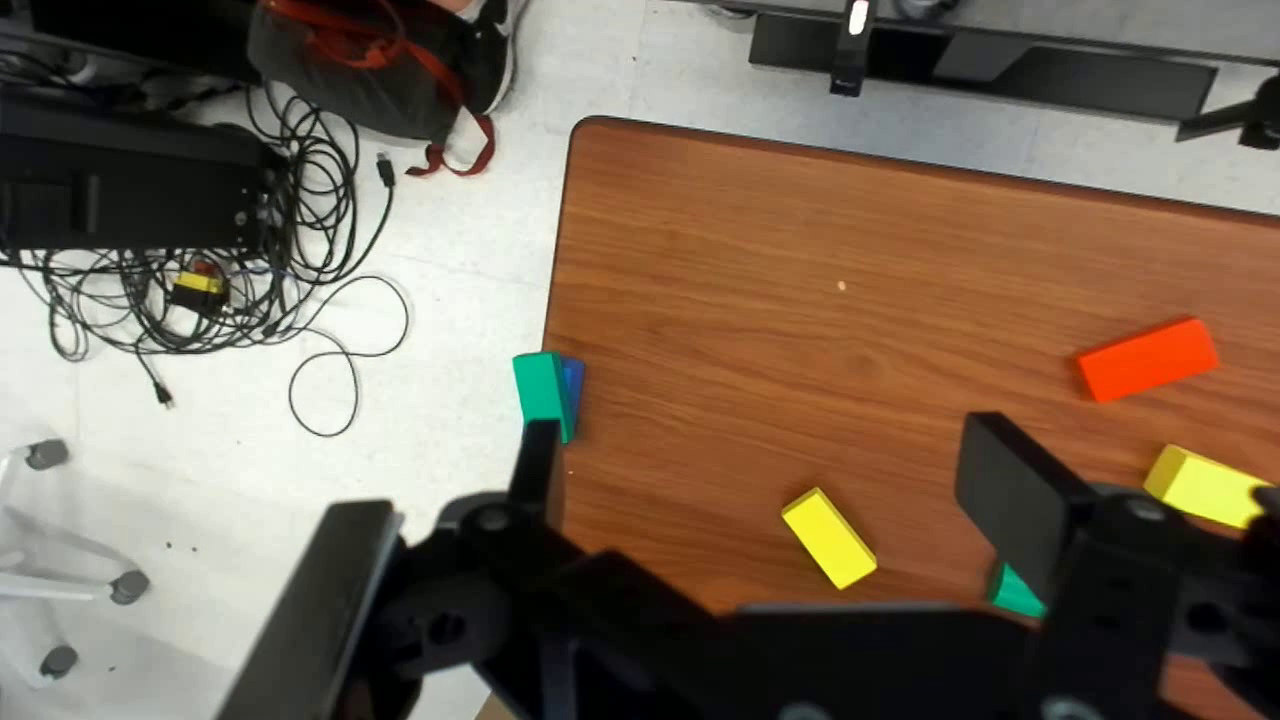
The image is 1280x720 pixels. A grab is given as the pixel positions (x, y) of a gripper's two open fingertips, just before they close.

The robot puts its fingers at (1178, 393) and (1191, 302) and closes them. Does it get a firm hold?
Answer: Yes

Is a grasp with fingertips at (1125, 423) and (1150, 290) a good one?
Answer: Yes

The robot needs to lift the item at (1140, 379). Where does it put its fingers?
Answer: [[1123, 317], [1155, 398]]

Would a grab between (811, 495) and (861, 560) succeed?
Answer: No

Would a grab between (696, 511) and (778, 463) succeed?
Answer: No

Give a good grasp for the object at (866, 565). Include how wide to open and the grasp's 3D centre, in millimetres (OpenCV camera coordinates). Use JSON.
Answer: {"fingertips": [[799, 552], [862, 510]], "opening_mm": 52, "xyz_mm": [127, 114, 485]}

